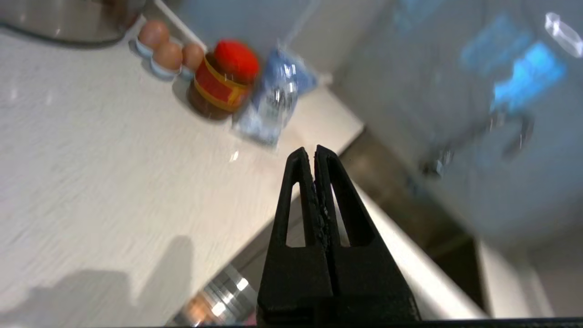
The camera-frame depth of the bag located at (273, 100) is 47.0 cm.
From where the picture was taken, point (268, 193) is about 43.9 cm away.
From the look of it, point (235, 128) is 49.9 cm from the camera.
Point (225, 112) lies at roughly 48.6 cm from the camera.
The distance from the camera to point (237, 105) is 48.5 cm.
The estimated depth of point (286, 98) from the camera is 47.2 cm.
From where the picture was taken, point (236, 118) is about 49.9 cm away.
